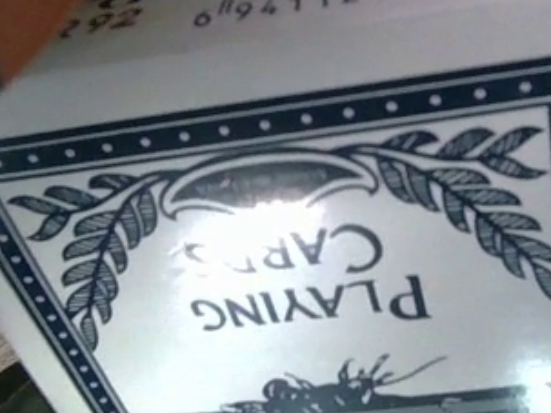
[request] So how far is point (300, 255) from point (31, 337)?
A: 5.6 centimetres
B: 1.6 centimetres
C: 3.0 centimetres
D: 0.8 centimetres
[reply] C: 3.0 centimetres
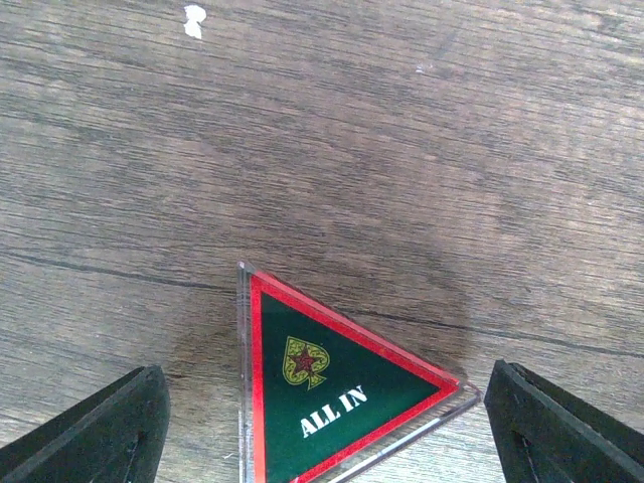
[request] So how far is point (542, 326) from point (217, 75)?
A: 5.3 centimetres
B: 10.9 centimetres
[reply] B: 10.9 centimetres
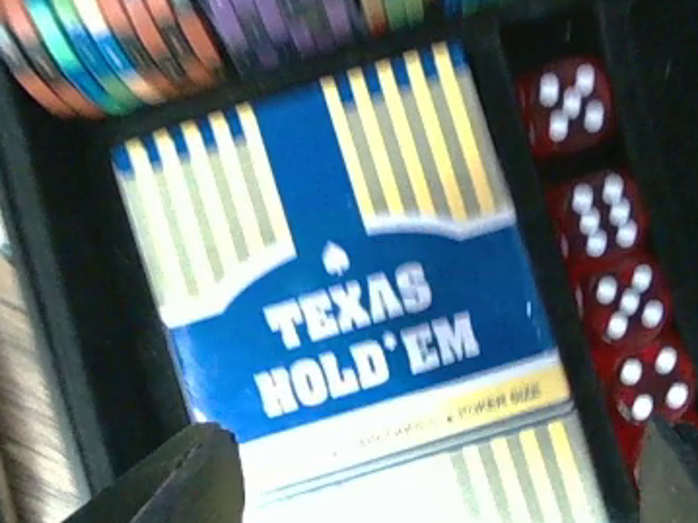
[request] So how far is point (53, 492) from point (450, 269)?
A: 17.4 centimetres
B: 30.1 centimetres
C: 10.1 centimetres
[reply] C: 10.1 centimetres
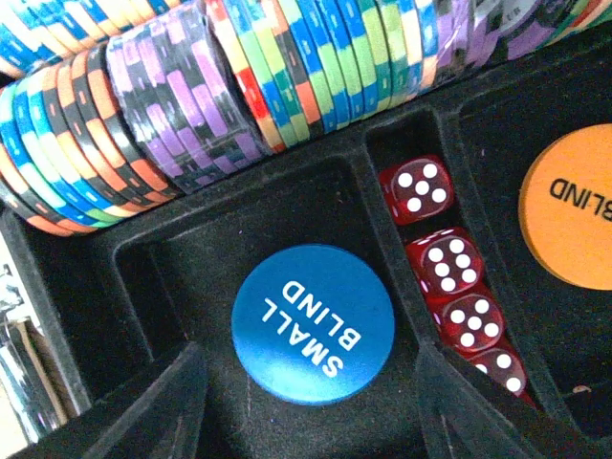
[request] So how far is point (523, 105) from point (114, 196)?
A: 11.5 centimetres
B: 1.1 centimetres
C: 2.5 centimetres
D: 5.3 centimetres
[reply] A: 11.5 centimetres
